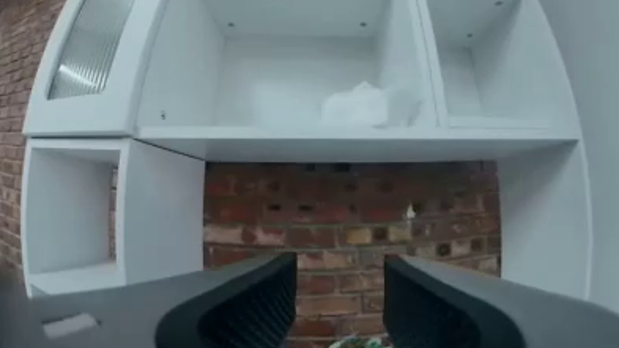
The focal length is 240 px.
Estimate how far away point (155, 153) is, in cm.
30.0
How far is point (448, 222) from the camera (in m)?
0.578
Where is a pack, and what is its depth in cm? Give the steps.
Position in the image: (363, 106)
Opposite edges: (322, 106), (416, 106)
Span in pixels = 416 - 322 = 94 px
Actual span ≈ 12.5 cm
Depth = focal length · actual span / span in pixels = 240 · 12.5 / 94 = 31.9 cm
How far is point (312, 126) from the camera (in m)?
0.277
